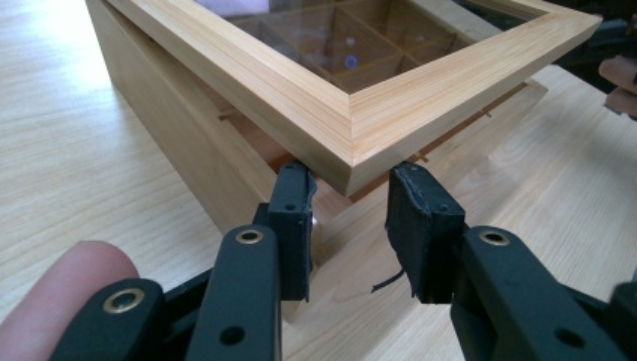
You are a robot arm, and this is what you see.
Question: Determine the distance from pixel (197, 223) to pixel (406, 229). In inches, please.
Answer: Around 5.8 inches, point to point.

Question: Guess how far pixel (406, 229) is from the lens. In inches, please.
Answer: That's 3.3 inches.

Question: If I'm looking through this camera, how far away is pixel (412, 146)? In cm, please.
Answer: About 10.1 centimetres.

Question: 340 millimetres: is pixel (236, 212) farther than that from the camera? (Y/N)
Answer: N

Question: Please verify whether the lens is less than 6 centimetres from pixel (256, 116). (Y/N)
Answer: N

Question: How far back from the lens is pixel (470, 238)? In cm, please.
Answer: The depth is 6.9 centimetres.

